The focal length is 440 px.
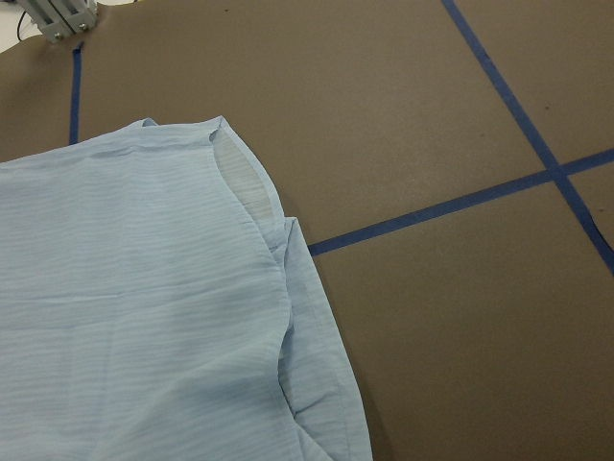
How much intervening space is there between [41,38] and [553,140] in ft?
1.927

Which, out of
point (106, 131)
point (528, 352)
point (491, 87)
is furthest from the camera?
point (106, 131)

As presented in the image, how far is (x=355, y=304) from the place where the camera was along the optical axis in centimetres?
31.2

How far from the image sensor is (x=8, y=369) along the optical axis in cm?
34.9

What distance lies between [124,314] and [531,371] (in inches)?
11.48

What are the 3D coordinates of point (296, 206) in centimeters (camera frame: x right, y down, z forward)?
(-0.9, -1.8, 36.1)

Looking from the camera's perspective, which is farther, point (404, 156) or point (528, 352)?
point (404, 156)

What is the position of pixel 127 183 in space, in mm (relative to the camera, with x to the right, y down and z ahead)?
(-168, -42, 412)

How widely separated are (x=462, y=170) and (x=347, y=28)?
0.203 meters

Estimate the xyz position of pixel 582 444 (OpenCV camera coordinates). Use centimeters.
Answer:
(15.3, 12.0, 24.6)

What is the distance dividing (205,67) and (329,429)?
368 mm

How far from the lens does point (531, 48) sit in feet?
1.253

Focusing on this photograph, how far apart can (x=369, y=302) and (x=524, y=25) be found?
0.952 feet

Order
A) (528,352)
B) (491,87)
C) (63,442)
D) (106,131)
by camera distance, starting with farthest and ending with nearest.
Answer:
(106,131) > (491,87) > (63,442) > (528,352)

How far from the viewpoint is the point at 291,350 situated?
305 millimetres

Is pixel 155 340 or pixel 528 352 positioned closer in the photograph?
pixel 528 352

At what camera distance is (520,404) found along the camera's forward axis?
26.2 centimetres

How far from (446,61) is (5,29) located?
80.5 centimetres

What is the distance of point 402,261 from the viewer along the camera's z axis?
318 mm

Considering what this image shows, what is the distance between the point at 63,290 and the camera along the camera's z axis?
37.2cm

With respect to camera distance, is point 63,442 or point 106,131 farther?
point 106,131

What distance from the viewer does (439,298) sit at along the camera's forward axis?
0.301 m

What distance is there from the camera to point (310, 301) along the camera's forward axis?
1.046 feet
